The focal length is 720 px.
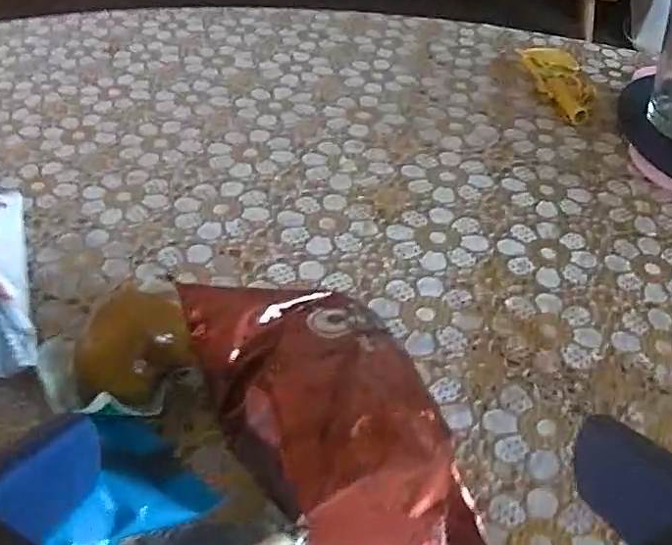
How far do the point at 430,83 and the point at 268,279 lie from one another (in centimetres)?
18.1

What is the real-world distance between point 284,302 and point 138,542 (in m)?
0.089

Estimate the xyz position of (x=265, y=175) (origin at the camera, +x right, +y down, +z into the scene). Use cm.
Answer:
(-3.4, -4.6, 34.6)

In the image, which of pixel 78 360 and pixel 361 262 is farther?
pixel 361 262

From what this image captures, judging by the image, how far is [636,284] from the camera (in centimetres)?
29.6

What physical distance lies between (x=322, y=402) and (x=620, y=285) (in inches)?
6.62

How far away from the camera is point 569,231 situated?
31.9 cm

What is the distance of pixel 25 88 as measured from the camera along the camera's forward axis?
1.357ft

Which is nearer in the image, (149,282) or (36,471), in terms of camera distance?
(36,471)

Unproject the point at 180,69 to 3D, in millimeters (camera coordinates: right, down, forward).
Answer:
(-93, -122, 423)

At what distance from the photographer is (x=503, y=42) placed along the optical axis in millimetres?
456

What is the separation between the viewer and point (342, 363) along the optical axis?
19.3 centimetres

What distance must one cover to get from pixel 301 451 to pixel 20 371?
0.139 meters

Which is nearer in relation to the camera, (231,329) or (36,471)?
(36,471)

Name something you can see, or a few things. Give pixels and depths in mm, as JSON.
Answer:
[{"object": "tabletop", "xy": [357, 171], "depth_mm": 351}, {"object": "copper packet", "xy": [328, 407], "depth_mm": 183}]

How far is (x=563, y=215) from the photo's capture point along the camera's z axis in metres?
0.329

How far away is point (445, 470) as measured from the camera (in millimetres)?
187

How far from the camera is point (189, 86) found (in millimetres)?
408
